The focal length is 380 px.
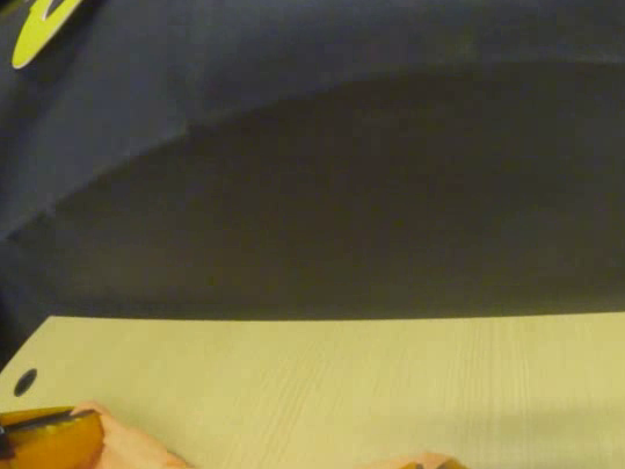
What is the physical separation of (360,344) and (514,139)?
187 mm

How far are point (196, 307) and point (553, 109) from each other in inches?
13.97

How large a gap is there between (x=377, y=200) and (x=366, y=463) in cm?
18.1

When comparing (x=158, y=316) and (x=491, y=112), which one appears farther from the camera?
(x=158, y=316)

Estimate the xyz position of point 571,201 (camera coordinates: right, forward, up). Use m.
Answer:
(0.155, 0.189, 0.031)

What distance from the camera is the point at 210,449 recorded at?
0.20 meters

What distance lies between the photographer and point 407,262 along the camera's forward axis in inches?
9.96

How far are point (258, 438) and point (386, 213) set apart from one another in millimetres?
183

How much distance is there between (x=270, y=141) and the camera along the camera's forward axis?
25.4cm

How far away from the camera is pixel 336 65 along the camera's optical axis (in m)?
0.22

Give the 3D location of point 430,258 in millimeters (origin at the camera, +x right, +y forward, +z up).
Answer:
(80, 244, -18)

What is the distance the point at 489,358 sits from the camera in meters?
0.20

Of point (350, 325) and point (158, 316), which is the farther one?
point (158, 316)

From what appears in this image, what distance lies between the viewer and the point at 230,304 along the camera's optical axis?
340 millimetres

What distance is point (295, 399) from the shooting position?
21.9 cm

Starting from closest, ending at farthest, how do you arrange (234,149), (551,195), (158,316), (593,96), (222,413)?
(593,96) < (551,195) < (222,413) < (234,149) < (158,316)

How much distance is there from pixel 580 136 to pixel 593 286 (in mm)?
122

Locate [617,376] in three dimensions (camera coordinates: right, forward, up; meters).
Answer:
(0.172, 0.145, -0.088)

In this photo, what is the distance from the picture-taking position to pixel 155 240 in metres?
0.34

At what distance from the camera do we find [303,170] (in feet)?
0.83

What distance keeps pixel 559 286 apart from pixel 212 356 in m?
0.28

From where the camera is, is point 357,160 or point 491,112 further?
point 357,160

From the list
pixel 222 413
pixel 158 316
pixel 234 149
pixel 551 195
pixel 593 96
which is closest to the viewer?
pixel 593 96
